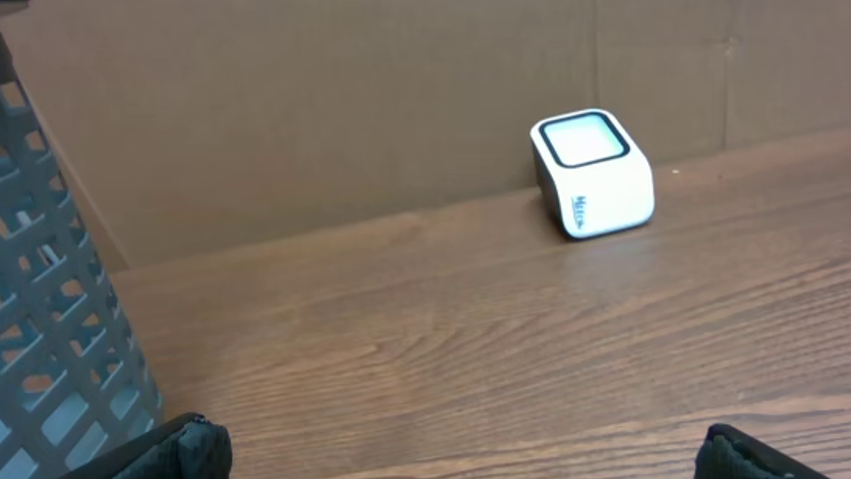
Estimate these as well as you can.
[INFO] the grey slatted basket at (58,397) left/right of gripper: left
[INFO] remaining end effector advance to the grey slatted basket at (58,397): 120 millimeters
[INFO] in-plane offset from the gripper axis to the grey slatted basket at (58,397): left by 193 millimeters, down by 93 millimeters
